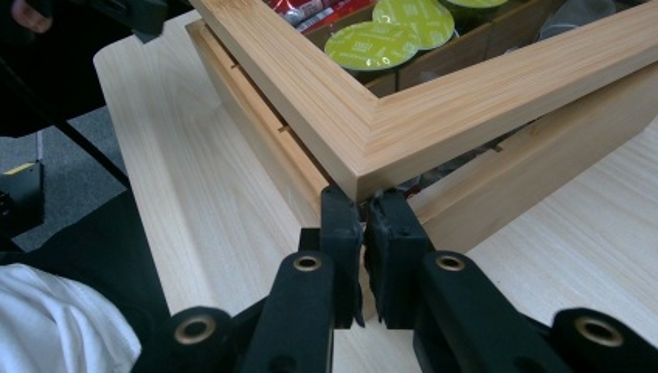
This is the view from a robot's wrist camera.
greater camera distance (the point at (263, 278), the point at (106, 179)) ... The point at (106, 179).
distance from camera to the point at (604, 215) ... 19.7cm.
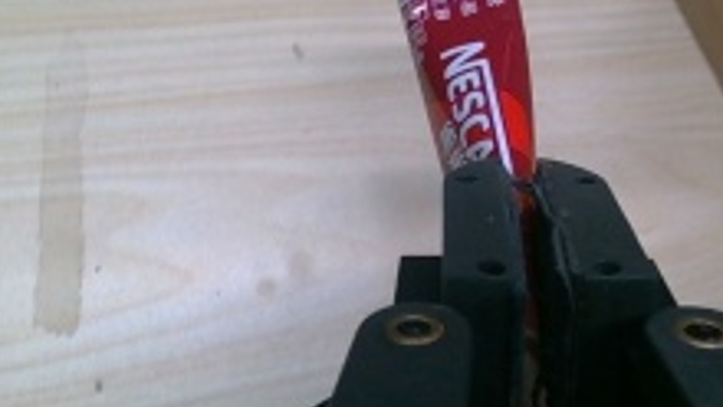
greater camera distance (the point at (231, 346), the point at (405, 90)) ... The point at (405, 90).
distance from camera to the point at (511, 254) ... 8.3cm.
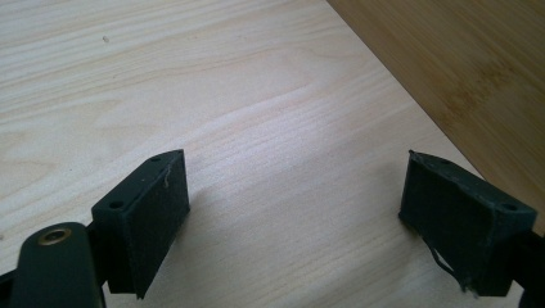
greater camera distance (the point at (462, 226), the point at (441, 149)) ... The point at (441, 149).
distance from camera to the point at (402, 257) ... 9.3cm.
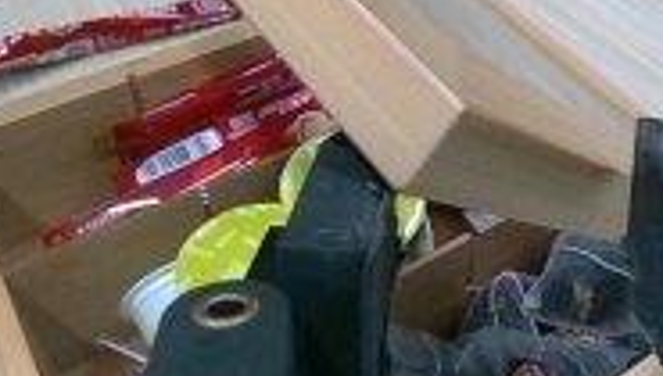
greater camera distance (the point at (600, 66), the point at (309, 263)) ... The point at (600, 66).
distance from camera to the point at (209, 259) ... 25.7cm.
